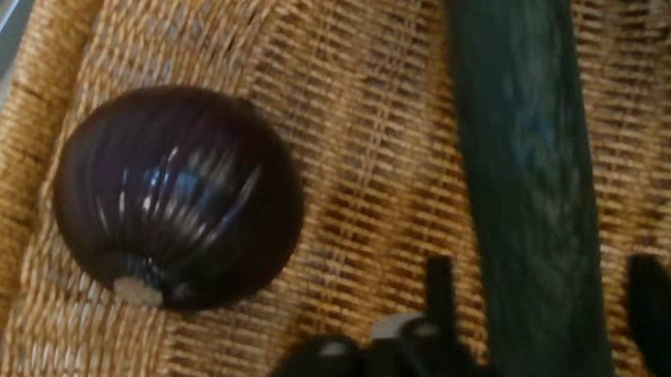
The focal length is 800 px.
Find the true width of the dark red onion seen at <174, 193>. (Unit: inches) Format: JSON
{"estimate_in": 3.1}
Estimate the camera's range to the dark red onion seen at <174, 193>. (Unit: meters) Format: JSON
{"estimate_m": 0.244}
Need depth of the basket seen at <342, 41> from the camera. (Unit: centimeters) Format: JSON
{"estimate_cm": 31.6}
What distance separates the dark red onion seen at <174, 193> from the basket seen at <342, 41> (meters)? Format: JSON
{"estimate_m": 0.102}
